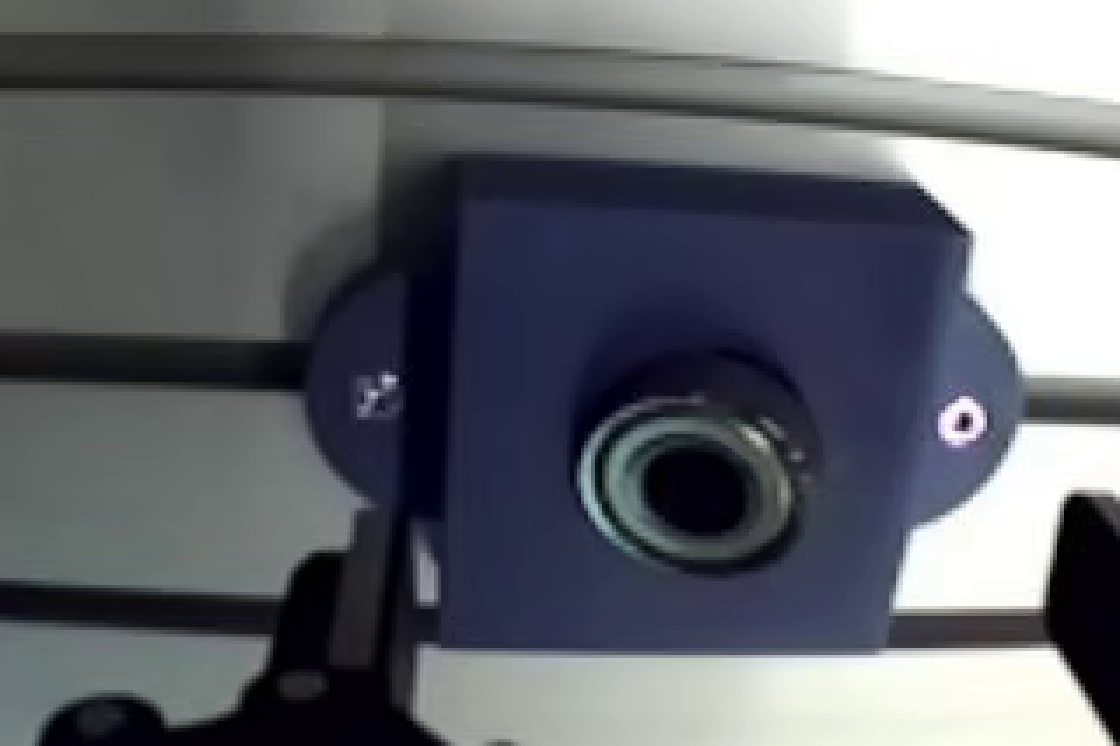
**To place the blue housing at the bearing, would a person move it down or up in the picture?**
down

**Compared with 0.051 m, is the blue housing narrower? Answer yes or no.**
no

